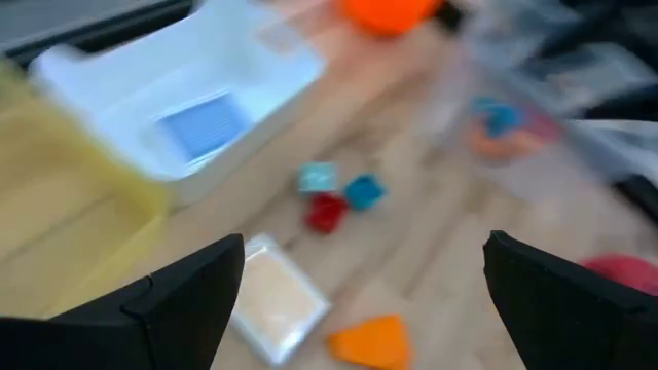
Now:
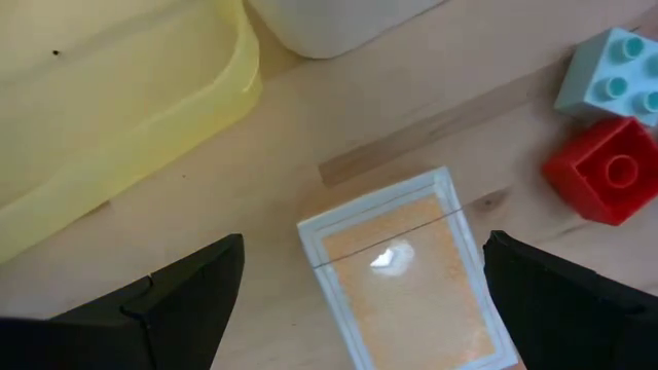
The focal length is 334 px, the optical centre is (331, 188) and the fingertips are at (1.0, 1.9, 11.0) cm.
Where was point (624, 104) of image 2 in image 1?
[322, 185]
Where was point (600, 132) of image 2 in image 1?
[319, 198]
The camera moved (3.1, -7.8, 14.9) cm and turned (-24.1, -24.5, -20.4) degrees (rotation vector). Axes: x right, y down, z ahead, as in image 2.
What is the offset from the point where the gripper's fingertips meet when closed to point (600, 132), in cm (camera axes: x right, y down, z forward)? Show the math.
Match in image 1: (319, 198)
Lens distortion: small
With the camera's turn undone = (319, 198) rotated by (24.1, 24.5, 20.4) degrees = (499, 69)
Parallax in x = 499 - 600 = -101 px
Pixels from centre = 499 - 331 = 168 px
Depth = (focal length · move right - pixels from centre · move ahead) / parallax = (334 · 3.1 - 168 · 14.9) / (-101) = (1035.4 - 2503.2) / (-101) = -1467.8 / (-101) = 14.5 cm
Right of the camera ≈ 11.9 cm
Down from the camera ≈ -2.5 cm
Offset = (right, down, depth) - fingertips = (11.9, -2.5, 14.5) - (1.0, 1.9, 11.0) = (10.9, -4.4, 3.5) cm
Between the fingers? no
